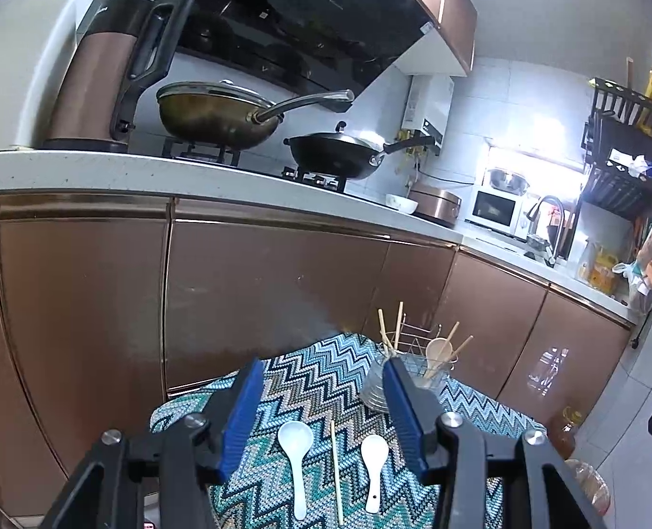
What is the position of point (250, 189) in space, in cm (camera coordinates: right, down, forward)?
(-11.3, -11.4, 42.3)

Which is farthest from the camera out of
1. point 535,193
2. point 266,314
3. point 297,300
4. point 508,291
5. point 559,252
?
point 535,193

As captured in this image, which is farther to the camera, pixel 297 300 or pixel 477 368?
pixel 477 368

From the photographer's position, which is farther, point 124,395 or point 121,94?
point 124,395

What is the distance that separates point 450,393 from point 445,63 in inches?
57.21

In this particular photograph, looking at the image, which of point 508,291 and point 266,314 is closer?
point 266,314

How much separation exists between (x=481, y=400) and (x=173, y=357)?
652 millimetres

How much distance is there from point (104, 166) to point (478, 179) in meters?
1.87

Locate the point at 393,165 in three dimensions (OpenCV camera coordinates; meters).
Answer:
(0.391, -0.585, 1.625)

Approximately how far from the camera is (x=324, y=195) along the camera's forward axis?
538 millimetres

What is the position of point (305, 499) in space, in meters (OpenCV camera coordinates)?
(-0.024, 0.280, 0.268)

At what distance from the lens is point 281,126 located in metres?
1.05

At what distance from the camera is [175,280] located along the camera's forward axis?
0.39 metres

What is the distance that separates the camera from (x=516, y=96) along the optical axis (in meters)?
1.38

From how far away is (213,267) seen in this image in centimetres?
42.7

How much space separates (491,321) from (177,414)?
1195 millimetres

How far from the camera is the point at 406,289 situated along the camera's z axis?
948 mm

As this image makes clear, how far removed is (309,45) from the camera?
802 millimetres

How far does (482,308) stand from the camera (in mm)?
1127

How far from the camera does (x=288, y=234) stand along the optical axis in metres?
0.52

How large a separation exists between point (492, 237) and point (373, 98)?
104.7 cm

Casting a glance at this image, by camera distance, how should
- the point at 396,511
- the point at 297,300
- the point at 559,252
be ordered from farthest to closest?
the point at 559,252, the point at 297,300, the point at 396,511

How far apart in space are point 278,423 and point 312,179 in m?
0.78
